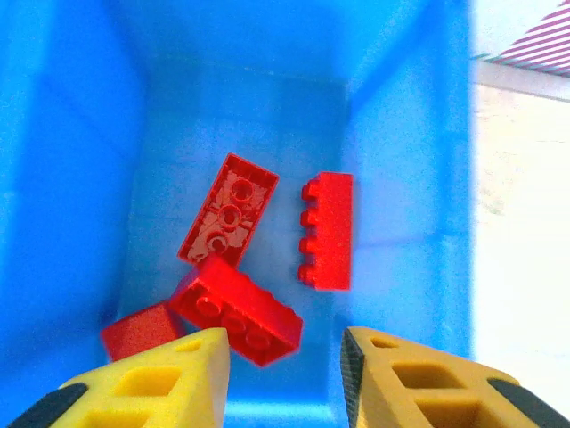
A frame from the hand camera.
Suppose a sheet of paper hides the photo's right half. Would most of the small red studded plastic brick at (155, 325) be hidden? no
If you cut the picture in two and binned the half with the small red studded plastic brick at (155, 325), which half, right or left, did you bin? left
